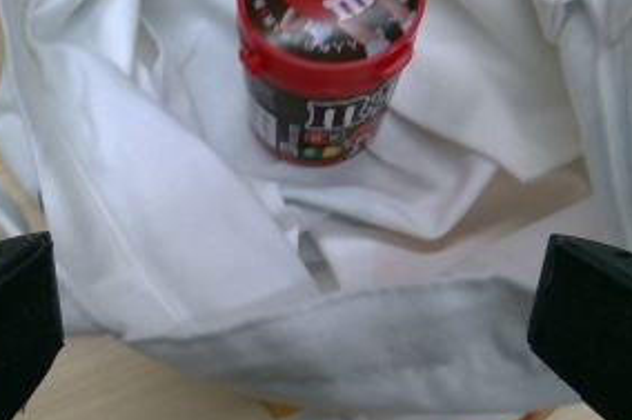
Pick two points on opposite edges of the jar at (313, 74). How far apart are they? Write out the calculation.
True size ~ 5.2 cm
Edge pixels: (248, 74), (399, 74)
Size in pixels = 399 - 248 = 151 px
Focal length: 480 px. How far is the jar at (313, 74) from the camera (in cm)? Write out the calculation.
Depth = focal length * true size / size in pixels = 480 * 5.2 / 151 = 16.5 cm
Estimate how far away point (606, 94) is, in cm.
14.4
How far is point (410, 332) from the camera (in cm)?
11.7
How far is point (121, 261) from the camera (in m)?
0.160
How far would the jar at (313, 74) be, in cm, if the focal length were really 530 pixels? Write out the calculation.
Depth = focal length * true size / size in pixels = 530 * 5.2 / 151 = 18.3 cm
